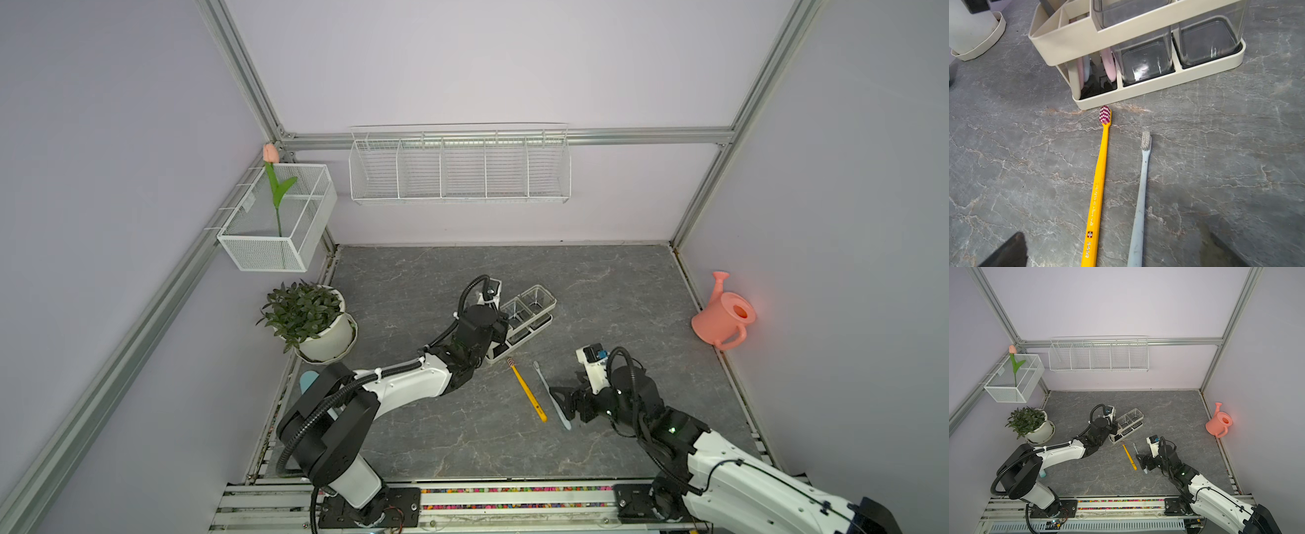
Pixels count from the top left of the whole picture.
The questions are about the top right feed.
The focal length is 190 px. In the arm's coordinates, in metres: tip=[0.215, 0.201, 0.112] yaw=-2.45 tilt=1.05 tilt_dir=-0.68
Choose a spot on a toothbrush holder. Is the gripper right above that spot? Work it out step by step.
Toothbrush holder: at (1158, 9)
Going straight down, the gripper lands at: (1147, 253)
Error right in the image ≈ 0.044 m
Error up in the image ≈ 0.179 m
Image right, in the arm's axes = (cos(yaw), sin(yaw)) = (cos(-2.45), sin(-2.45)) = (-0.770, -0.638)
Image up, in the arm's axes = (-sin(yaw), cos(yaw)) = (0.638, -0.770)
Move = error right · image right + error up · image up = 0.044 · (-0.770, -0.638) + 0.179 · (0.638, -0.770) = (0.080, -0.166) m
Goal = tip + move = (0.215, 0.201) + (0.080, -0.166) = (0.295, 0.035) m
Distance to move = √(0.080² + (-0.166)²) = 0.184 m
Lined up (within 0.02 m)? 0.184 ≥ 0.02, so no
